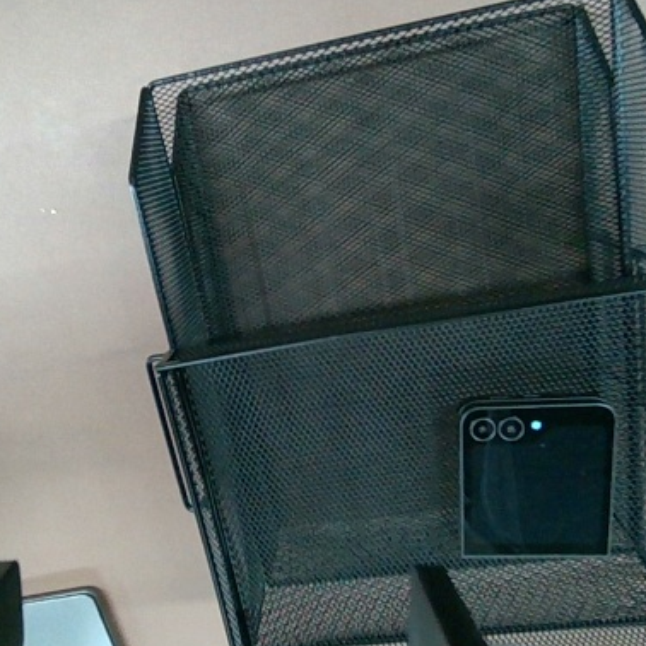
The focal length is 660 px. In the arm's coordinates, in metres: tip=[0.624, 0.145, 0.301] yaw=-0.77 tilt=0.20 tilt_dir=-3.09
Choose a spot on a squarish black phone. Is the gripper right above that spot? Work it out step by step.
Squarish black phone: at (535, 479)
Going straight down, the gripper lands at: (305, 314)
Offset right in the image ≈ 0.122 m
Offset up in the image ≈ -0.048 m
Image right, in the arm's axes = (cos(yaw), sin(yaw)) = (cos(-0.77), sin(-0.77)) = (0.718, -0.696)
Image up, in the arm's axes = (-sin(yaw), cos(yaw)) = (0.696, 0.718)
Move = offset right × image right + offset up × image up = 0.122 × (0.718, -0.696) + (-0.048) × (0.696, 0.718) = (0.054, -0.119) m
Target = tip + move = (0.624, 0.145) + (0.054, -0.119) = (0.678, 0.026) m
Length of the move = √(0.054² + (-0.119)²) = 0.131 m
Lined up (within 0.02 m)? 0.131 ≥ 0.02, so no
